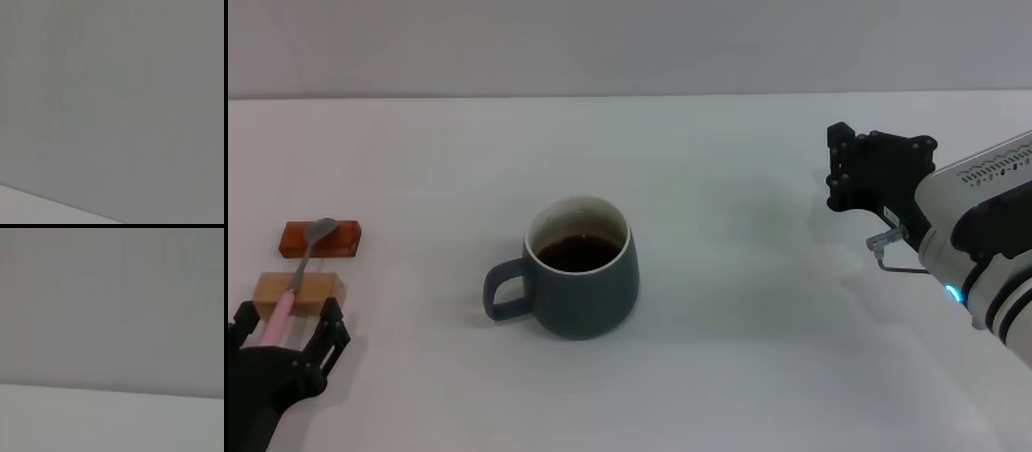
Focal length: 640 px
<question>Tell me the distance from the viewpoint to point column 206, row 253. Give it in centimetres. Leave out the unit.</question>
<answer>45.3</answer>
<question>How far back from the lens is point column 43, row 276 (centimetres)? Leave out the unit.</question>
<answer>46.6</answer>
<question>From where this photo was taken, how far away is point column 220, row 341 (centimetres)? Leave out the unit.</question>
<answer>47.5</answer>
